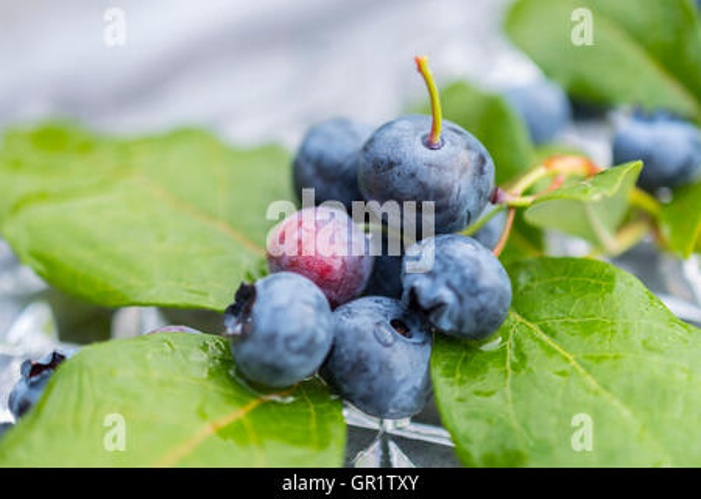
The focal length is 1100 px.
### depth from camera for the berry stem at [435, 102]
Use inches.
Approximately 4.6 in.

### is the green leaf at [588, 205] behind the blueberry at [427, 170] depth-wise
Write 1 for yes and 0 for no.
1

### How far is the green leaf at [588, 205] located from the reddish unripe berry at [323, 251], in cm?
Approximately 3.7 cm.

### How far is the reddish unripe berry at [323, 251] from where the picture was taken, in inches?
Approximately 4.8 in.

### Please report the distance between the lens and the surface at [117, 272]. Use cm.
Approximately 13.9 cm.

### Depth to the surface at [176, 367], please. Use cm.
Approximately 11.6 cm.

